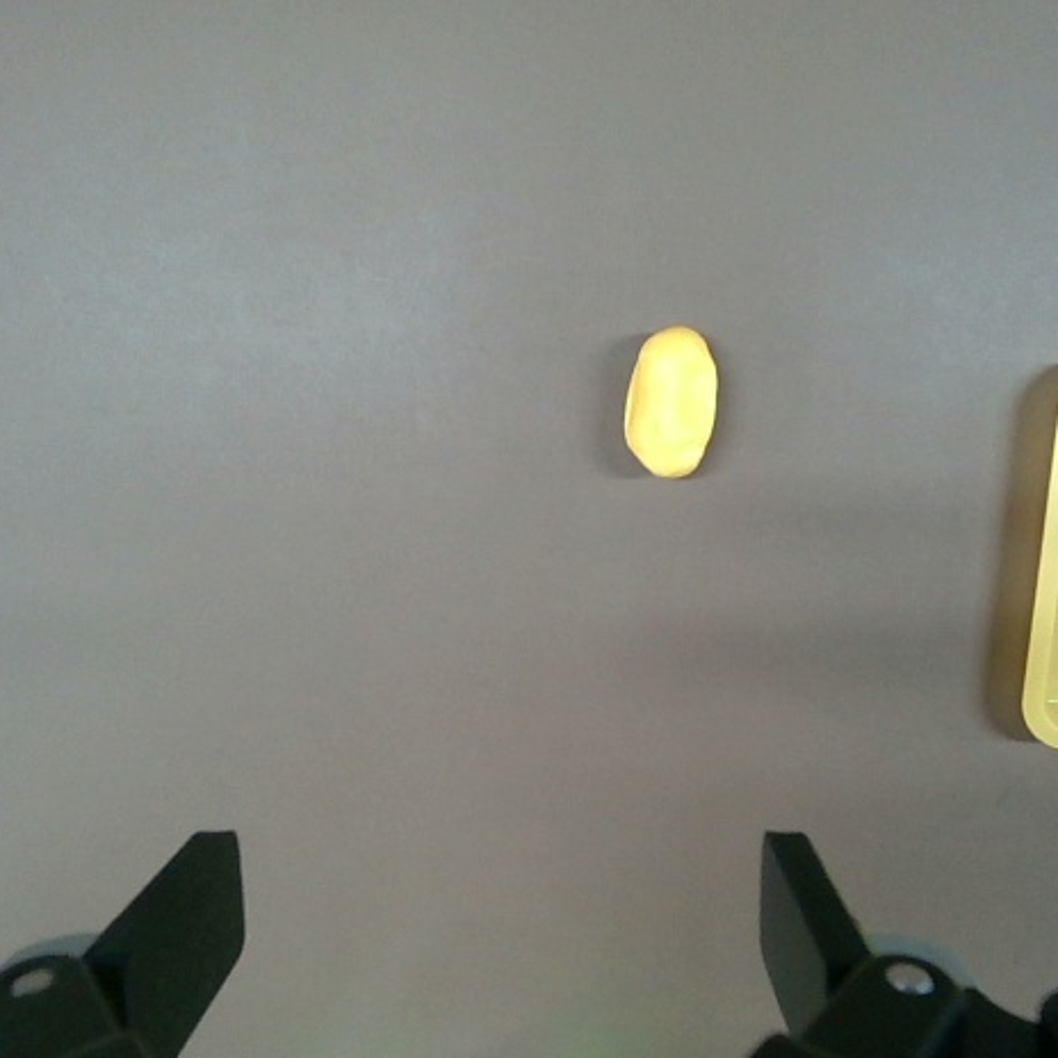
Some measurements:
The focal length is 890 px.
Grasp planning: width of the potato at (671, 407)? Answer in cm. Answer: 5.6 centimeters
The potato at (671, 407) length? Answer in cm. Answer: 9.4 centimeters
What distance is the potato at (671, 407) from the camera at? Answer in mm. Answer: 539 millimeters
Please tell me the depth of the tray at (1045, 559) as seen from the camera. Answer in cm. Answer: 58.1 centimeters
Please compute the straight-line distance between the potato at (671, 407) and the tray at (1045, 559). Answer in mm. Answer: 273 millimeters
